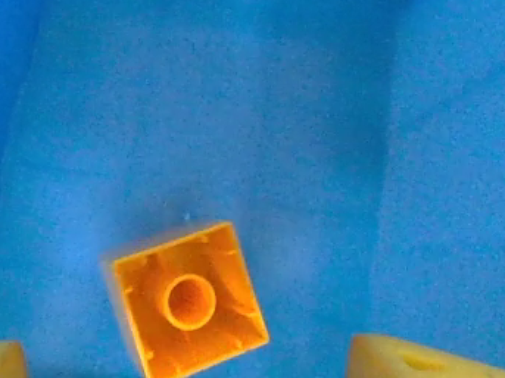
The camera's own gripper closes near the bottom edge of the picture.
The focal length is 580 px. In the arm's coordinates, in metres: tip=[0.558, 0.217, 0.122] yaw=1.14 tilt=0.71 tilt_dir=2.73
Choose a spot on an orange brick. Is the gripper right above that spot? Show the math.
Orange brick: at (190, 303)
Going straight down, the gripper lands at: (191, 344)
Gap right in the image ≈ -0.001 m
Gap up in the image ≈ 0.011 m
Image right, in the arm's axes = (cos(yaw), sin(yaw)) = (cos(1.14), sin(1.14)) = (0.418, 0.909)
Image up, in the arm's axes = (-sin(yaw), cos(yaw)) = (-0.909, 0.418)
Move = gap right × image right + gap up × image up = -0.001 × (0.418, 0.909) + 0.011 × (-0.909, 0.418) = (-0.010, 0.004) m
Goal = tip + move = (0.558, 0.217) + (-0.010, 0.004) = (0.548, 0.221) m
Distance to move = √((-0.010)² + 0.004²) = 0.011 m
Lined up (within 0.02 m)? 0.011 < 0.02, so yes
